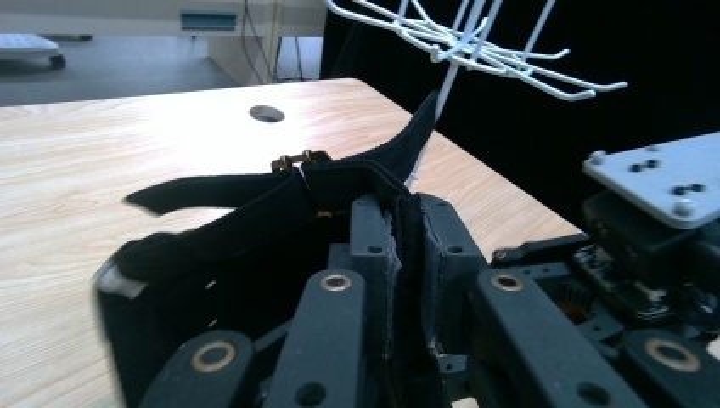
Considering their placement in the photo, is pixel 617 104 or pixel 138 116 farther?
pixel 617 104

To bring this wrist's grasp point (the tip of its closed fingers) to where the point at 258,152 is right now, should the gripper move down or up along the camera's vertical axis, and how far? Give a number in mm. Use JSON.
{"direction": "up", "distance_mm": 71}

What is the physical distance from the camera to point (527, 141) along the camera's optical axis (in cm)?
119.4

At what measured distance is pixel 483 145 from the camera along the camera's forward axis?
1300 mm

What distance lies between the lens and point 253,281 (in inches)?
5.33

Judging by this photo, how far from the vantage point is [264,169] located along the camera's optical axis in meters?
0.423

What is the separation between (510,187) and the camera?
534mm

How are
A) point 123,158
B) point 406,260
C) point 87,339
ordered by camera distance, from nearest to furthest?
point 406,260 → point 87,339 → point 123,158

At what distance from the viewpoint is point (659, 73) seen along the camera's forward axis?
0.930 m

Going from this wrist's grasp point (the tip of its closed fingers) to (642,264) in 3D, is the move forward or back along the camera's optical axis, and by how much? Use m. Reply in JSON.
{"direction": "forward", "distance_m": 0.041}

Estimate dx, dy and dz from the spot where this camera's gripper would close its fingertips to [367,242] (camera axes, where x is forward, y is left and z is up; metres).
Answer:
(-0.030, 0.008, -0.001)

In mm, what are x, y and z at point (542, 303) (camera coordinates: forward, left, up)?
(63, -32, -17)

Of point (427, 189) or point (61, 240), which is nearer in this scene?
point (61, 240)

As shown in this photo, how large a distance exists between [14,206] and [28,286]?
90mm

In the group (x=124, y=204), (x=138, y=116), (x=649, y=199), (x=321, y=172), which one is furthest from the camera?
(x=138, y=116)

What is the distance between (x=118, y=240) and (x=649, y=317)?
1.160ft

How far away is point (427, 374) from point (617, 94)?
1193 millimetres

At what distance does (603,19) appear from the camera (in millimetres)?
976

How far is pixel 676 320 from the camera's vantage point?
6.04 inches

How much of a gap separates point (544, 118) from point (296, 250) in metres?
1.201

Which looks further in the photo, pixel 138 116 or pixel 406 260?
pixel 138 116

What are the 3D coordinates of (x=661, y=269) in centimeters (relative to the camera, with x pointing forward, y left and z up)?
(15.2, -12.5, -2.7)

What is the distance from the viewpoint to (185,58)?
1.945 metres

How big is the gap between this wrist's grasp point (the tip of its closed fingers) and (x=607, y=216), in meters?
0.118

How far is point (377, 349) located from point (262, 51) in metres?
1.770

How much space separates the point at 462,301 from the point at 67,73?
6.601 feet

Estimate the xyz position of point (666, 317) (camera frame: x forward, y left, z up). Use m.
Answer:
(0.154, -0.129, -0.047)
